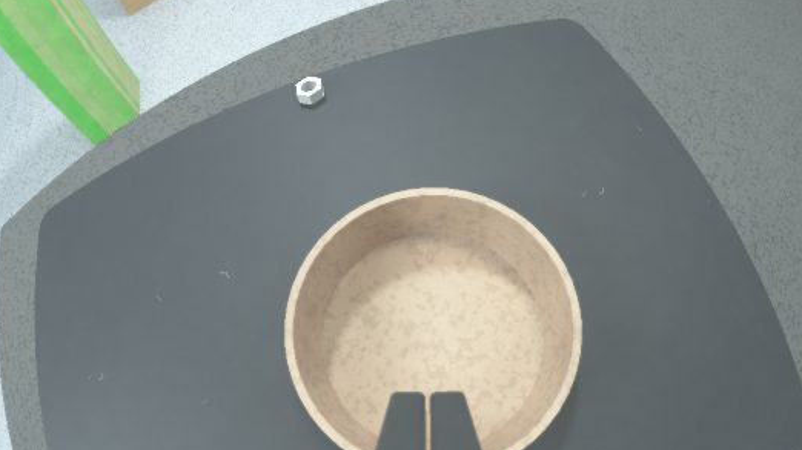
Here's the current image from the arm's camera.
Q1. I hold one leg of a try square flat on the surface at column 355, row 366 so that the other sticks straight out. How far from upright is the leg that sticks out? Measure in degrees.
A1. 0

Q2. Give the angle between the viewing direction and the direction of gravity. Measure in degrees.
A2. 26

